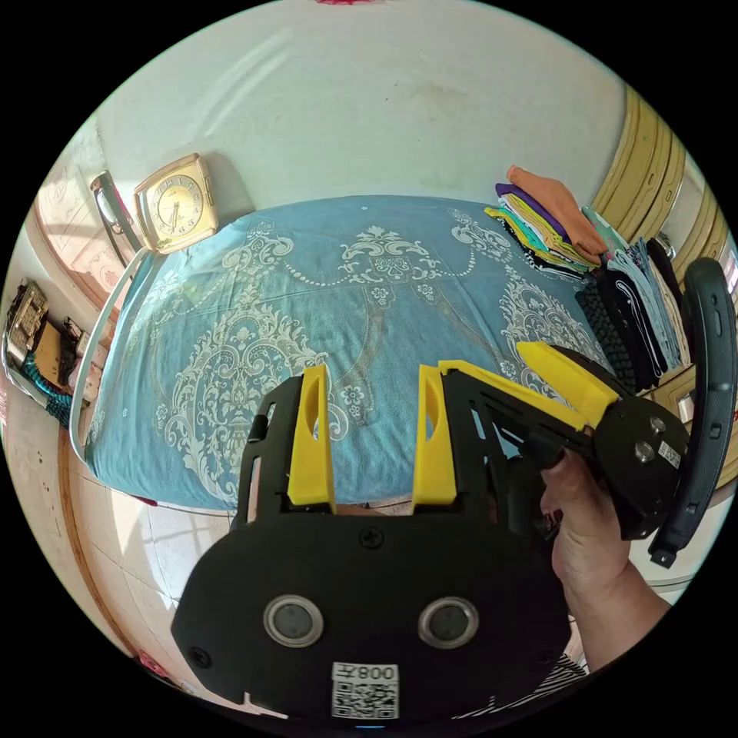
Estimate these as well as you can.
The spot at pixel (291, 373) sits 45.7 cm from the camera.
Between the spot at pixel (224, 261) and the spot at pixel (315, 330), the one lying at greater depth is the spot at pixel (224, 261).
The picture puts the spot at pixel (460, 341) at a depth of 50.3 cm.
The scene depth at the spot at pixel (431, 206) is 80.0 cm.
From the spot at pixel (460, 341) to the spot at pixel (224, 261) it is 84.1 cm.
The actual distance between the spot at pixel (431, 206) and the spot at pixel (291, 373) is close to 96.6 cm.
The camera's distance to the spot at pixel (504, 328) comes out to 52.5 cm.
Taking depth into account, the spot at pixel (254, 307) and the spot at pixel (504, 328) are 69.7 cm apart.
